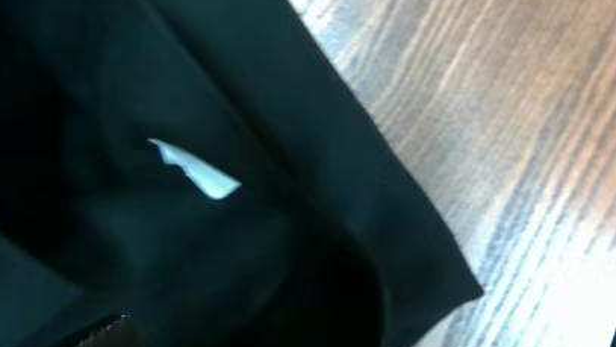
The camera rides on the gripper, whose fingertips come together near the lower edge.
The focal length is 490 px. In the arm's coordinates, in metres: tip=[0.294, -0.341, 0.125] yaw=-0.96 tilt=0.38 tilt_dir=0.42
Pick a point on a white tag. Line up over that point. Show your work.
White tag: at (215, 184)
Where the gripper would land: (353, 220)
Error right in the image ≈ -0.058 m
Error up in the image ≈ 0.016 m
Image right, in the arm's axes = (cos(yaw), sin(yaw)) = (cos(-0.96), sin(-0.96)) = (0.574, -0.819)
Image up, in the arm's axes = (-sin(yaw), cos(yaw)) = (0.819, 0.574)
Move = error right · image right + error up · image up = -0.058 · (0.574, -0.819) + 0.016 · (0.819, 0.574) = (-0.020, 0.057) m
Target = tip + move = (0.294, -0.341) + (-0.020, 0.057) = (0.274, -0.284) m
Distance to move = √((-0.020)² + 0.057²) = 0.060 m
Lined up before moving (within 0.02 m)? 0.060 ≥ 0.02, so no
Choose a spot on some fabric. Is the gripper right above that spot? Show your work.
Fabric: at (70, 62)
Where the gripper would land: (353, 220)
Error right in the image ≈ -0.105 m
Error up in the image ≈ 0.063 m
Image right, in the arm's axes = (cos(yaw), sin(yaw)) = (cos(-0.96), sin(-0.96)) = (0.574, -0.819)
Image up, in the arm's axes = (-sin(yaw), cos(yaw)) = (0.819, 0.574)
Move = error right · image right + error up · image up = -0.105 · (0.574, -0.819) + 0.063 · (0.819, 0.574) = (-0.009, 0.122) m
Target = tip + move = (0.294, -0.341) + (-0.009, 0.122) = (0.285, -0.219) m
Distance to move = √((-0.009)² + 0.122²) = 0.122 m
Lined up (within 0.02 m)? 0.122 ≥ 0.02, so no
